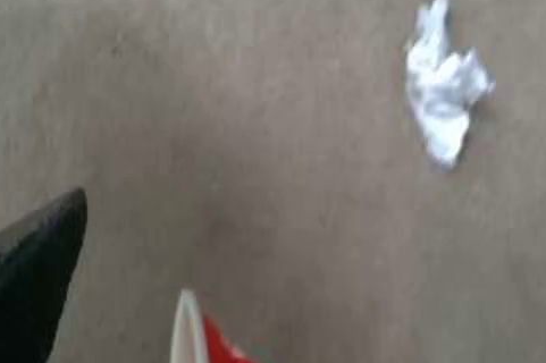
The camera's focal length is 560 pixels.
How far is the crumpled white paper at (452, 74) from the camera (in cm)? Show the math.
Actual size ≈ 4.8 cm
Edges: (407, 98), (480, 61)
Size in the image = √((480 − 407)² + (98 − 61)²) = 82 px
Depth = focal length × actual size / size in the image = 560 × 4.8 / 82 = 32.8 cm
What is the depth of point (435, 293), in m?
0.30
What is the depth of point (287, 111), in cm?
34.0
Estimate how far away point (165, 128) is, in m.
0.34
